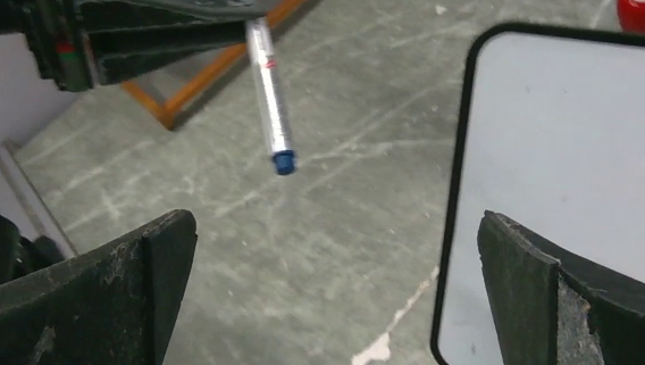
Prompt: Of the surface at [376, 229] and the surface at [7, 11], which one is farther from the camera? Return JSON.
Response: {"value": "surface at [376, 229]"}

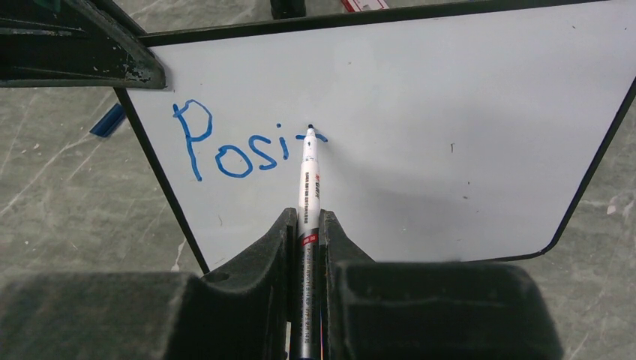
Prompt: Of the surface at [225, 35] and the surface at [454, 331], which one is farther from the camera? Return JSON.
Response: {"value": "surface at [225, 35]"}

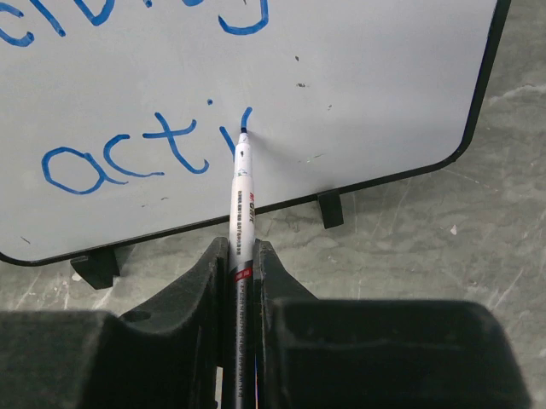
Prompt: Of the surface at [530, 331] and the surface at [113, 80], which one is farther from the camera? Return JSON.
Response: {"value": "surface at [530, 331]"}

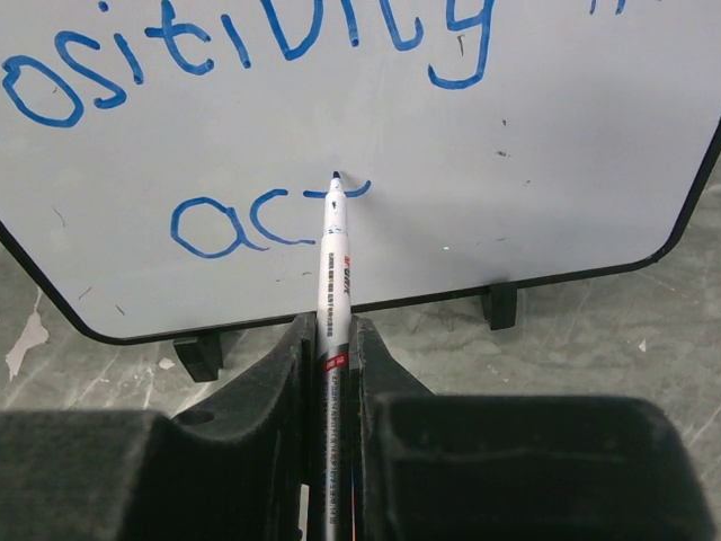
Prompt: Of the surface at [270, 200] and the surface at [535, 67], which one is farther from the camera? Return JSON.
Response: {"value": "surface at [270, 200]"}

